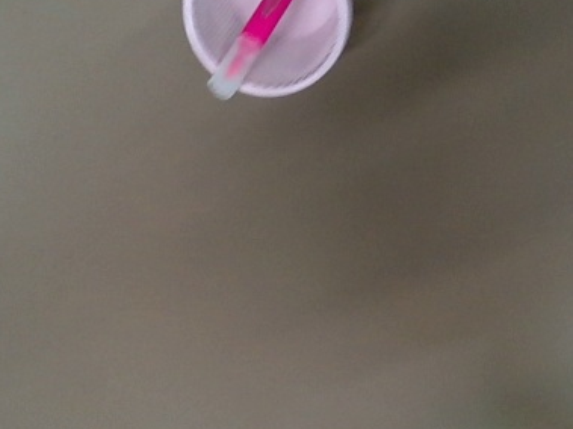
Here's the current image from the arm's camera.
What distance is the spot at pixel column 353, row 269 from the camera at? 20.5in.
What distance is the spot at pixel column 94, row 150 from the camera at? 19.0in.
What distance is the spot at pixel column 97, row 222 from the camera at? 20.5in.
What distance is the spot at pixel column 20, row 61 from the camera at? 17.6in.
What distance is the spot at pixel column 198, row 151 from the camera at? 18.7in.
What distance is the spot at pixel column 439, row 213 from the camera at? 19.0in.
